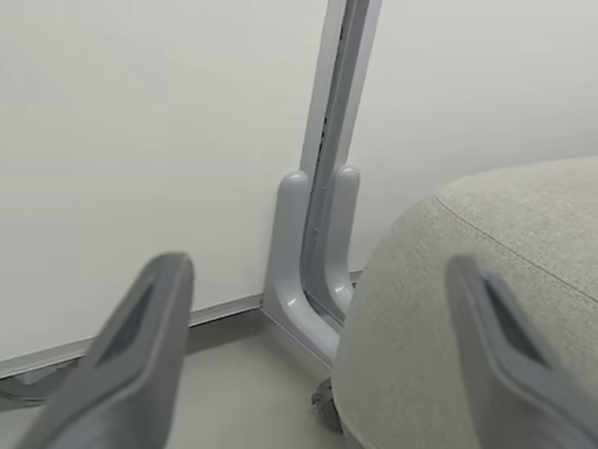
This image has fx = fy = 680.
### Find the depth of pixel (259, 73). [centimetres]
67 centimetres

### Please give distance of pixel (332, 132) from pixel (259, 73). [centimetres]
14 centimetres

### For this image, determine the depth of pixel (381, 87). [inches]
31 inches

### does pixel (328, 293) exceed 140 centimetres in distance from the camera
No

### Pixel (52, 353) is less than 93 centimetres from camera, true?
Yes

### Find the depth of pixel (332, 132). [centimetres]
78 centimetres

